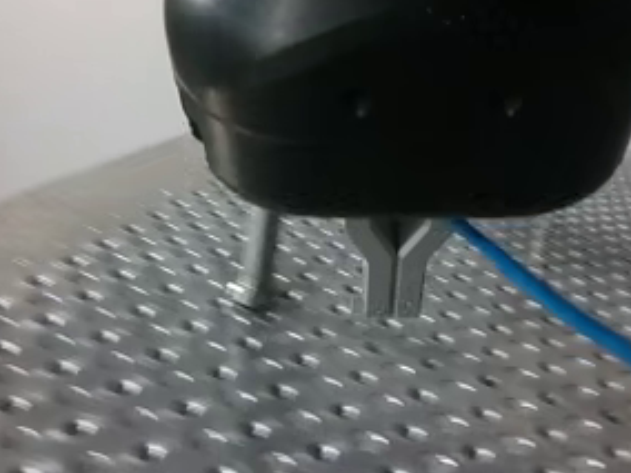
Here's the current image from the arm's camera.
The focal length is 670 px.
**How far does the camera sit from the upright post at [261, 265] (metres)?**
0.242 metres

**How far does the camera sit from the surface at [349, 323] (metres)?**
0.246 metres

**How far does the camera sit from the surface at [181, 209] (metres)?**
0.324 metres

